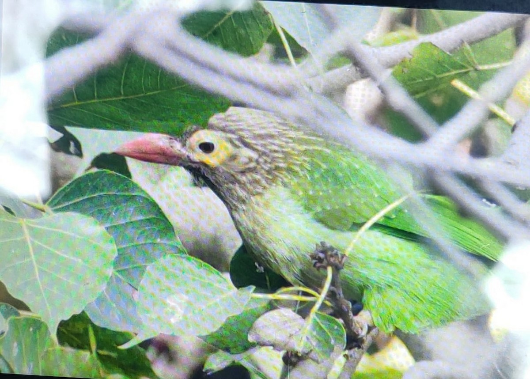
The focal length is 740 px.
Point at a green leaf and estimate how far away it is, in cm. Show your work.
Location: (151, 83)
Opposite edges: (50, 121), (270, 29)
Span in pixels = sqrt((270 - 50)**2 + (121 - 29)**2) = 238 px
True span ~ 13.3 cm
Distance = focal length * true span / span in pixels = 740 * 13.3 / 238 = 41.4 cm
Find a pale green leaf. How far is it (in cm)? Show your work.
Location: (187, 297)
Opposite edges: (138, 294), (248, 300)
Span in pixels = sqrt((248 - 138)**2 + (300 - 294)**2) = 110 px
True span ~ 6.1 cm
Distance = focal length * true span / span in pixels = 740 * 6.1 / 110 = 41.0 cm
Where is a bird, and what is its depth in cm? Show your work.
Location: (330, 210)
Opposite edges: (147, 133), (489, 305)
Span in pixels = sqrt((489 - 147)**2 + (305 - 133)**2) = 383 px
True span ~ 20.7 cm
Distance = focal length * true span / span in pixels = 740 * 20.7 / 383 = 40.0 cm
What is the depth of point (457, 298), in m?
0.396
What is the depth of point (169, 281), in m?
0.410
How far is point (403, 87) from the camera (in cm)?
39.4
